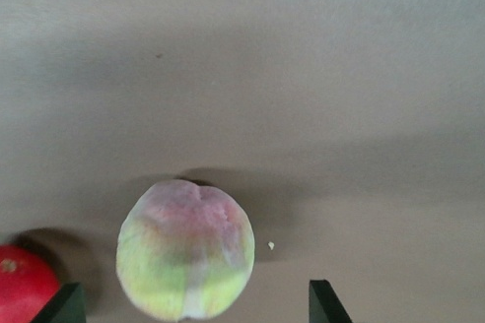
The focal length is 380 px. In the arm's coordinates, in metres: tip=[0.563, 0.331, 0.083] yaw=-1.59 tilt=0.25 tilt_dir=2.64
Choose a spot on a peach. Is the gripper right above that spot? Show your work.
Peach: pixel (185, 246)
Spot straight below the gripper: (205, 254)
Offset right in the picture ≈ -0.010 m
Offset up in the picture ≈ 0.004 m
Picture right, in the arm's axes = (cos(yaw), sin(yaw)) = (cos(-1.59), sin(-1.59)) = (-0.019, -1.000)
Picture up, in the arm's axes = (-sin(yaw), cos(yaw)) = (1.000, -0.019)
Move = offset right × picture right + offset up × picture up = -0.010 × (-0.019, -1.000) + 0.004 × (1.000, -0.019) = (0.004, 0.010) m
Goal = tip + move = (0.563, 0.331) + (0.004, 0.010) = (0.567, 0.341) m
Length of the move = √(0.004² + 0.010²) = 0.011 m
Lined up (within 0.02 m)? 0.011 < 0.02, so yes
